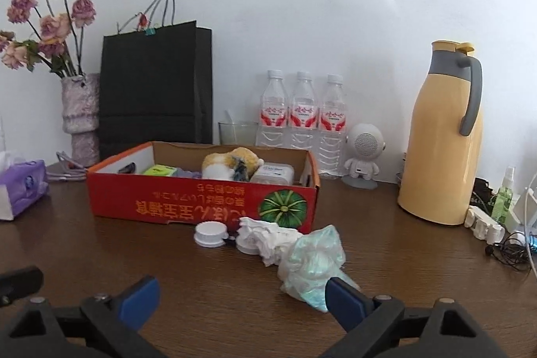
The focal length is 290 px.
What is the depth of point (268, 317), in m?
0.24
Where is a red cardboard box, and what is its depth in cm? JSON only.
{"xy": [180, 203], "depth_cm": 36.5}
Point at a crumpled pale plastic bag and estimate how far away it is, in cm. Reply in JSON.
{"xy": [316, 262], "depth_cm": 23.7}
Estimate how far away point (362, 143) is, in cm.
53.8
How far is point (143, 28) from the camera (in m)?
0.54
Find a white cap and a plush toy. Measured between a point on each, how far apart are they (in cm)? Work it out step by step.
White cap: at (210, 235), depth ≈ 33.5 cm
Plush toy: at (231, 162), depth ≈ 49.4 cm
Gap across the image ≈ 11.1 cm
Depth gap = 49.4 − 33.5 = 15.9 cm
Distance = √(gap across the image² + depth gap²) = √(11.1² + 15.9²) = 19.4 cm
